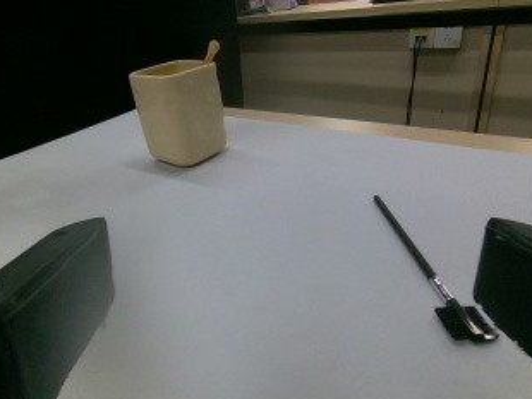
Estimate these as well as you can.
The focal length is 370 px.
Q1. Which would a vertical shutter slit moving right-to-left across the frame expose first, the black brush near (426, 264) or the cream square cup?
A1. the black brush

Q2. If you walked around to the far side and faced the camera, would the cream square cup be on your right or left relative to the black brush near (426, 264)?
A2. right

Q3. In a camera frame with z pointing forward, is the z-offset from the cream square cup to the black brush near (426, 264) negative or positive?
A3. negative

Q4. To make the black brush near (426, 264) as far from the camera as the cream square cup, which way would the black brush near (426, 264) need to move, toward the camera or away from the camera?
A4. away from the camera

